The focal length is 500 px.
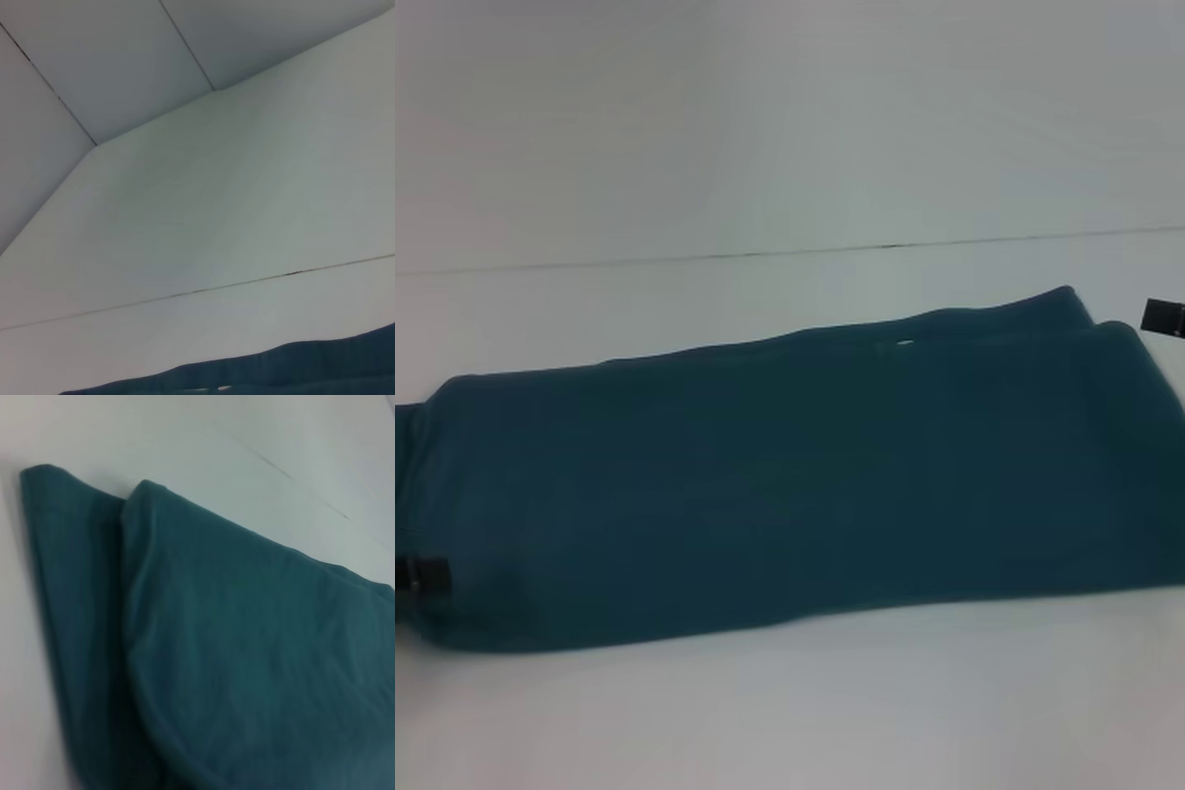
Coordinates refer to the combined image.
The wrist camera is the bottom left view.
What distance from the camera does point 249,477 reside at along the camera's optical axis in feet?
1.40

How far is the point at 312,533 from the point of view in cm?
47.4

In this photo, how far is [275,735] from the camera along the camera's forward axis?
25.6cm

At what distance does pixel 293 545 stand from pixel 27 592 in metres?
0.27

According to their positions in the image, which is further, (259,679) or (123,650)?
(259,679)

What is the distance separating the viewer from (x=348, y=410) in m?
0.81

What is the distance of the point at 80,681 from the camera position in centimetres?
20.6

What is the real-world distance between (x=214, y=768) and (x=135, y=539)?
0.380 ft

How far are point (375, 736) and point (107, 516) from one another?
0.714 feet

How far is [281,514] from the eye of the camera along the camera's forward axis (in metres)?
0.44

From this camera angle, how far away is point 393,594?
55.1 centimetres

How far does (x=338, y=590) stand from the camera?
403mm

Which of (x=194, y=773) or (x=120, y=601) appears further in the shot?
(x=120, y=601)

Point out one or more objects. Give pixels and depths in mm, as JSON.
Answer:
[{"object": "shirt", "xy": [244, 666], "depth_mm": 269}]

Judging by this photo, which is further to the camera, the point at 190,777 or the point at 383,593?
the point at 383,593

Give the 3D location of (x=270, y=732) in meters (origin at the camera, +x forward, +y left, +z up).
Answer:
(0.255, -0.036, -0.071)

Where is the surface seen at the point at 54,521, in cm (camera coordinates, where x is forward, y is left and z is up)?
(23.1, 6.6, 3.3)

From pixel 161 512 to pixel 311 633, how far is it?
0.459ft
